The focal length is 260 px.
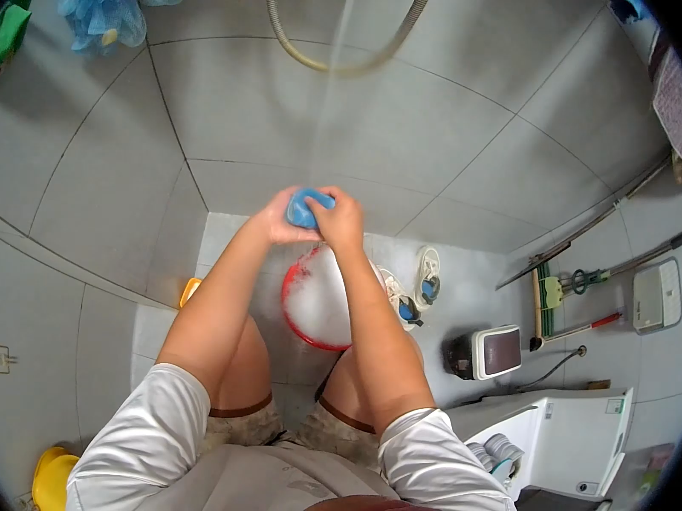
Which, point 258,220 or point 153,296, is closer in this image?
point 258,220

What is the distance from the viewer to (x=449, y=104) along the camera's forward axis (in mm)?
460

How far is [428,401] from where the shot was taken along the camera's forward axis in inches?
13.08

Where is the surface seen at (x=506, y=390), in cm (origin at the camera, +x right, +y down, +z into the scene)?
(78.5, 63.1, 93.4)

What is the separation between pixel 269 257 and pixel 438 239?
69.5cm

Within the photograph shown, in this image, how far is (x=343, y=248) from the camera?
44.8 centimetres

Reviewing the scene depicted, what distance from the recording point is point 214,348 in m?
0.300

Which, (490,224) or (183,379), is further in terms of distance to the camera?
(490,224)

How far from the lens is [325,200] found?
1.573ft

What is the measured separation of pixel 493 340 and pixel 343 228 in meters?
0.687

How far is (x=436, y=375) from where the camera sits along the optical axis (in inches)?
36.73

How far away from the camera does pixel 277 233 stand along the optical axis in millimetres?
450

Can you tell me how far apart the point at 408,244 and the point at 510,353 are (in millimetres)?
613

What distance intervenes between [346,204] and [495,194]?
623 millimetres

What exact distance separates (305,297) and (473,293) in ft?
2.585

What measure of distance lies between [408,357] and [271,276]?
0.721 metres

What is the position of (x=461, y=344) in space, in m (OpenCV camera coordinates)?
(0.474, 0.346, 0.910)

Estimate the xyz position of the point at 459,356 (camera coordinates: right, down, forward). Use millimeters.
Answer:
(461, 387, 888)

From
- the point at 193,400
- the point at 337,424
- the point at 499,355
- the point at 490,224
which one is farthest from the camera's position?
the point at 490,224

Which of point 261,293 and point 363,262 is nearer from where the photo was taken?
point 363,262

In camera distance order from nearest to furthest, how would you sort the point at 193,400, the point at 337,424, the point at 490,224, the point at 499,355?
the point at 193,400, the point at 337,424, the point at 499,355, the point at 490,224

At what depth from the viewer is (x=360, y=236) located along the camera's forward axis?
18.57 inches

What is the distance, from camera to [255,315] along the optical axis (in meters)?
0.906
